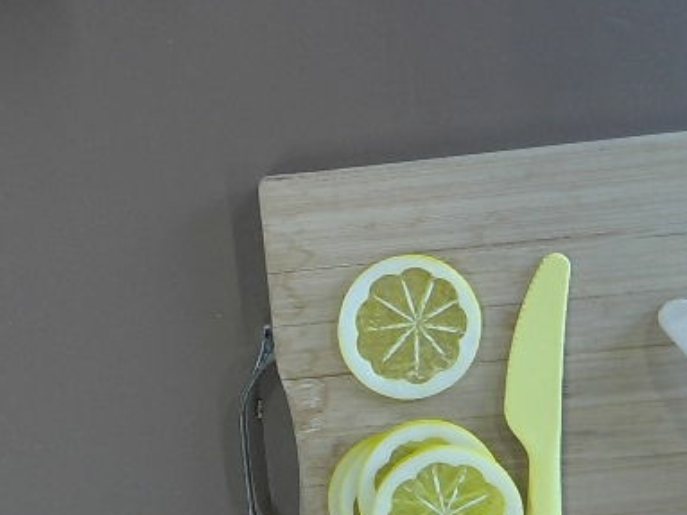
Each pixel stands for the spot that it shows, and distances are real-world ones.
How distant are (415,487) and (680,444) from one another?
11.2 cm

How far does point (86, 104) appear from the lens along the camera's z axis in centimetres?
34.9

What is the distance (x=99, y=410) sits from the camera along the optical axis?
35.2 centimetres

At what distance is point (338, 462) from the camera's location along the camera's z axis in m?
0.35

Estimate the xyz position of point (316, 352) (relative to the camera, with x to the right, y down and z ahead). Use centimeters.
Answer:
(-1.1, 3.9, 34.5)

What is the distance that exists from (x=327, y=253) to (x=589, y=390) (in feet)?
0.39

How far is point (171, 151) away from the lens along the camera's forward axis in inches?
13.87

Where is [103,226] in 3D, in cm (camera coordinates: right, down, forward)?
(-10.3, -1.3, 35.1)

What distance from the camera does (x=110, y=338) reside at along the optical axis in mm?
352

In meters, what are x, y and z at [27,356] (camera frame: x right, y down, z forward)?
(-0.136, 0.043, 0.349)

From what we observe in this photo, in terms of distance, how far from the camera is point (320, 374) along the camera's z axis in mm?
345

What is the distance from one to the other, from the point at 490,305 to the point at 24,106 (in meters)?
0.21

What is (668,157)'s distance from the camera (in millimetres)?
355

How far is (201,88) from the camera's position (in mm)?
353

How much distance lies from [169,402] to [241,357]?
36mm

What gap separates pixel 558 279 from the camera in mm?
349

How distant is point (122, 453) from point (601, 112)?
0.820 feet

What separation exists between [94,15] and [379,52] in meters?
0.12

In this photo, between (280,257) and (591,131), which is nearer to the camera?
(280,257)

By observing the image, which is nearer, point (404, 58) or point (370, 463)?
point (370, 463)
